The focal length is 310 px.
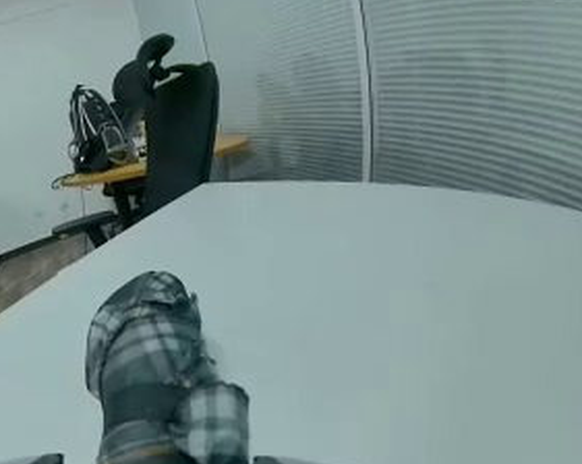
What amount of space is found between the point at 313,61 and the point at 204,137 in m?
0.721

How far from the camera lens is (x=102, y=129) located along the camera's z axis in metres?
1.289

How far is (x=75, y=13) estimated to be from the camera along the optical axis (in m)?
2.021

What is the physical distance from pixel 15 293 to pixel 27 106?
1586mm

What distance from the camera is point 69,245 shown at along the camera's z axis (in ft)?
7.456

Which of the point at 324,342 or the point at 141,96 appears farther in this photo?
the point at 141,96

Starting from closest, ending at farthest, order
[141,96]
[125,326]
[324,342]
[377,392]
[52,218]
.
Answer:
[125,326]
[377,392]
[324,342]
[141,96]
[52,218]

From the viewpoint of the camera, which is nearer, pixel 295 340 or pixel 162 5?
pixel 295 340

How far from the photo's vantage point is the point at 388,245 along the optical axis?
0.394 metres

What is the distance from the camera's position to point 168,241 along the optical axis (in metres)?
0.408

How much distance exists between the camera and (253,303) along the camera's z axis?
0.932 ft

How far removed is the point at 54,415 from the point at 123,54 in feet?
9.817

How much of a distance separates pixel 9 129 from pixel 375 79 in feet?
8.636

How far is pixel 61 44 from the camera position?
2002mm

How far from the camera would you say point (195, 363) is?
14.1cm

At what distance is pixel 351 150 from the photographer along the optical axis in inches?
47.56

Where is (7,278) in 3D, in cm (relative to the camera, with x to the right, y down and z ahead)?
(-214.6, 28.1, 173.4)

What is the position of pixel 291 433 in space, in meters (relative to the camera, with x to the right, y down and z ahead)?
(0.008, 0.115, 0.166)

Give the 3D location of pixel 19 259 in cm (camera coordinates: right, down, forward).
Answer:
(-231.5, 15.3, 204.2)

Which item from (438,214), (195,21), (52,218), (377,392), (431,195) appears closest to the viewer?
(377,392)

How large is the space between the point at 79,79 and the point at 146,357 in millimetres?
2929

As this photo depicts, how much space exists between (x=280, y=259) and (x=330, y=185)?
0.940 ft

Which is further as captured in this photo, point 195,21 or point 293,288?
point 195,21
